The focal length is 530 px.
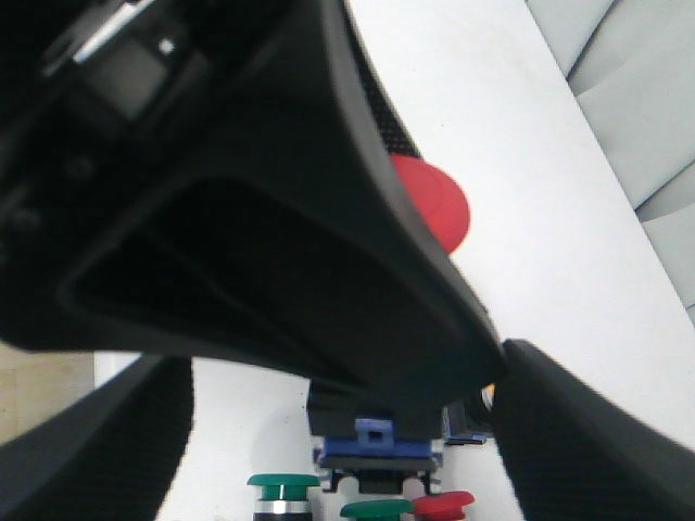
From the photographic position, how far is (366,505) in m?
0.274

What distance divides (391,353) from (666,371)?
442 mm

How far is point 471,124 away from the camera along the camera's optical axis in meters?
0.487

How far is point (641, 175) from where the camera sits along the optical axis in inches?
21.63

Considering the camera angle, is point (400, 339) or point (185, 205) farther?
point (400, 339)

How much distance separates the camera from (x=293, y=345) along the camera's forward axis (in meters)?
0.079

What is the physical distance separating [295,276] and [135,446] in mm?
44

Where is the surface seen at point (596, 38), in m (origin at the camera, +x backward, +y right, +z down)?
(-0.575, 0.269, -0.223)

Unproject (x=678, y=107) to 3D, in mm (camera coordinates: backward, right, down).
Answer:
(-501, 310, -130)

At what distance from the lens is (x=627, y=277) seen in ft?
1.542

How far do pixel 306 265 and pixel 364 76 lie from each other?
0.233 ft

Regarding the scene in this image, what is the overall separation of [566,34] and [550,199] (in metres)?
0.245

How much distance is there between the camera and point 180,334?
0.067 meters

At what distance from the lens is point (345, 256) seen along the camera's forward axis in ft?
0.215

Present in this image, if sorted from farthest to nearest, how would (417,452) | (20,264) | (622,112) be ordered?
1. (622,112)
2. (417,452)
3. (20,264)

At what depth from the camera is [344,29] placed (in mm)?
50

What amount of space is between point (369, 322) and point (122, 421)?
4.1 cm

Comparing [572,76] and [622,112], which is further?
[572,76]

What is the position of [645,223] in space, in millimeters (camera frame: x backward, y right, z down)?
(-541, 302, -25)

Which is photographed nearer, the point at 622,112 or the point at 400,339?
the point at 400,339

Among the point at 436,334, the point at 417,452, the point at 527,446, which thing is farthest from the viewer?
the point at 417,452

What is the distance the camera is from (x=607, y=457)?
0.073 m

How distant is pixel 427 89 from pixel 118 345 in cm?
46.1
